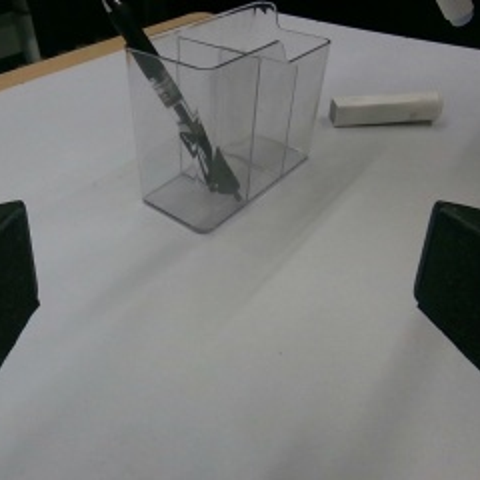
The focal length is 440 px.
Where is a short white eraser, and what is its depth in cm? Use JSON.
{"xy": [407, 107], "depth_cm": 36.2}
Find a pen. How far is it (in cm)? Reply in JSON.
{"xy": [219, 175], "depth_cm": 25.0}
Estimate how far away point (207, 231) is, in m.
0.270
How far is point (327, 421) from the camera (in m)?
0.179
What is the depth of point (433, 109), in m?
0.363
